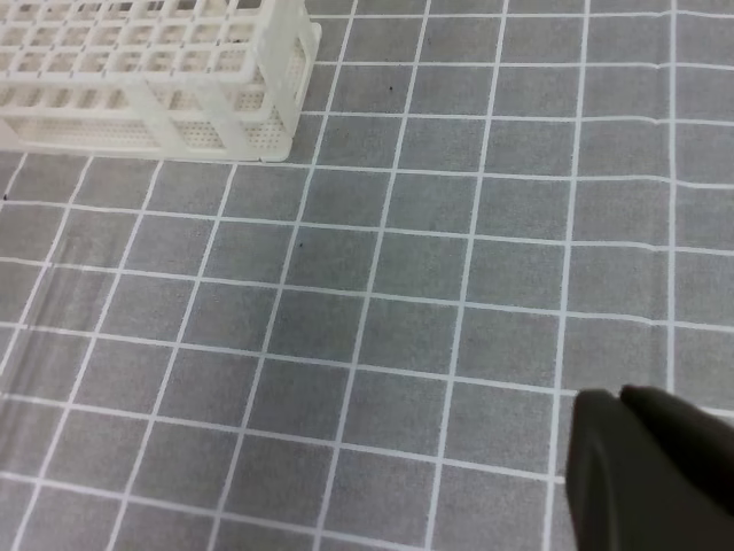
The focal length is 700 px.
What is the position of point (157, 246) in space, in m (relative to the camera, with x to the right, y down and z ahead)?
(-0.109, -0.027, 0.388)

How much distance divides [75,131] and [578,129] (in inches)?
11.31

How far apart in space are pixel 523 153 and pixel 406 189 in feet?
0.210

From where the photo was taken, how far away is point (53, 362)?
367mm

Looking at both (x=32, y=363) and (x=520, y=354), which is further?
(x=32, y=363)

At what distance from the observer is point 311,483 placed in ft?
1.025

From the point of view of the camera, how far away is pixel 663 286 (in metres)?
0.321

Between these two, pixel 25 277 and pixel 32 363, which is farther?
pixel 25 277

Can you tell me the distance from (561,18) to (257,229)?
0.697 feet

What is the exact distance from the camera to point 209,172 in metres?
0.404

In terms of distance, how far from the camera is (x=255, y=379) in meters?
0.341

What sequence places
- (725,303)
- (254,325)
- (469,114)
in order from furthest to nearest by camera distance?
1. (469,114)
2. (254,325)
3. (725,303)

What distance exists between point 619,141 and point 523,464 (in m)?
0.175

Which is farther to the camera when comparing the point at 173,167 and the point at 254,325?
the point at 173,167

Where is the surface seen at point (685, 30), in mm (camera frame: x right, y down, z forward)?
(180, -144, 384)

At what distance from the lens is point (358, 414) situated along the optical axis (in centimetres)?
32.3

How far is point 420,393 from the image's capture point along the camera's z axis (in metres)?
0.321

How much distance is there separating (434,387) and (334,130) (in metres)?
0.165

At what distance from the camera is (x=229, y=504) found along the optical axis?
31.5cm

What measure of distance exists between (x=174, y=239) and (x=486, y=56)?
8.09 inches

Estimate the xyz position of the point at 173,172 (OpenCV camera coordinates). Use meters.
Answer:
(-0.106, -0.071, 0.409)

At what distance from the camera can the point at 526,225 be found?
34.9cm

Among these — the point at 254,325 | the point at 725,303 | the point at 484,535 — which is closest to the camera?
the point at 484,535
